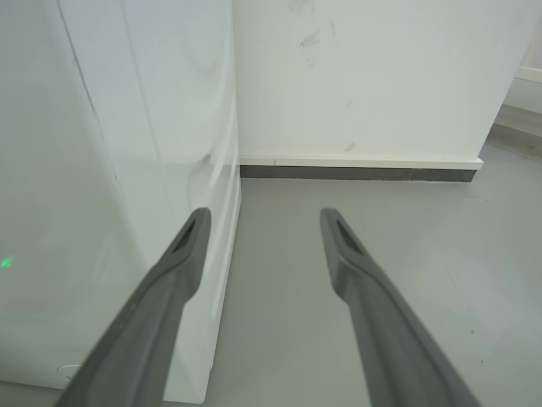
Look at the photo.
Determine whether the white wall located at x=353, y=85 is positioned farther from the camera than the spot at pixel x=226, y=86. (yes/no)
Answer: yes
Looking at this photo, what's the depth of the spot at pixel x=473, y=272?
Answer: 591 mm, roughly.
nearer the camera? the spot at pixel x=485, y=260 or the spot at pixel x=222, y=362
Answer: Pretty sure it's the spot at pixel x=222, y=362.
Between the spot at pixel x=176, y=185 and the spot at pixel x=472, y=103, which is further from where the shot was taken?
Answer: That's the spot at pixel x=472, y=103.
